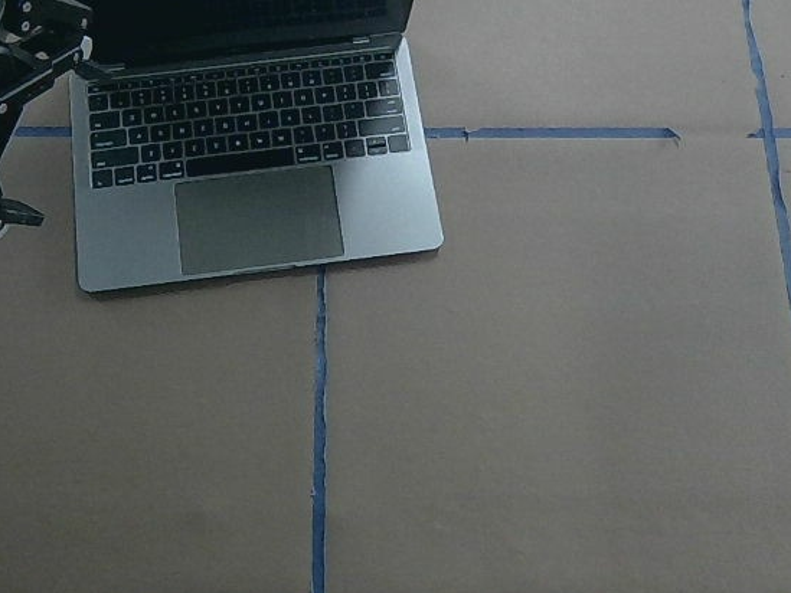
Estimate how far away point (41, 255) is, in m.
0.856
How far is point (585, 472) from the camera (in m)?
0.792
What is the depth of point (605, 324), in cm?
83.4
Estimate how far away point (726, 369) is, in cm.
82.3
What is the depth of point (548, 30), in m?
0.938
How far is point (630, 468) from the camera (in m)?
0.795
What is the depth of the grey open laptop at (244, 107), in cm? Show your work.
Opposite edges: (69, 125), (419, 89)
Physical size ~ 31.2 cm
Size in pixels = sqrt((419 - 69)**2 + (125 - 89)**2) = 352 px
Focal length ~ 1010 px
Depth = focal length * physical size / size in pixels = 1010 * 31.2 / 352 = 89.5 cm
